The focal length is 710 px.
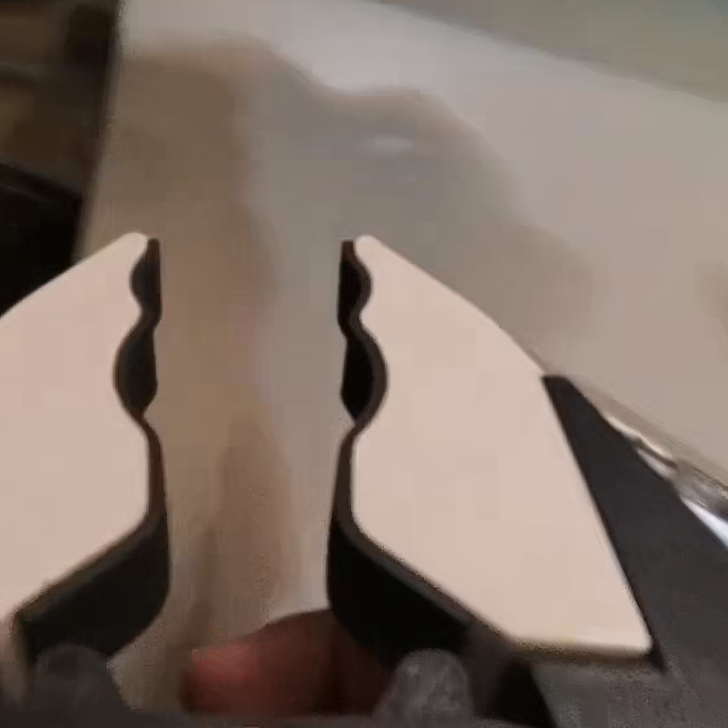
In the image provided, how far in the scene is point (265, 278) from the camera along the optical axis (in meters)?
0.22

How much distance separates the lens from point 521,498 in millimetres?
83

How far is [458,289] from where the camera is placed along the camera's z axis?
0.789 ft

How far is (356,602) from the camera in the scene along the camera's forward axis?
7.9cm

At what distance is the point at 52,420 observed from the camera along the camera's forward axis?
82 mm

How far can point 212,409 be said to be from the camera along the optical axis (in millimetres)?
197

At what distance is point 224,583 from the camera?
183 mm

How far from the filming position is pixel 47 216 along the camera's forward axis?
31.1cm
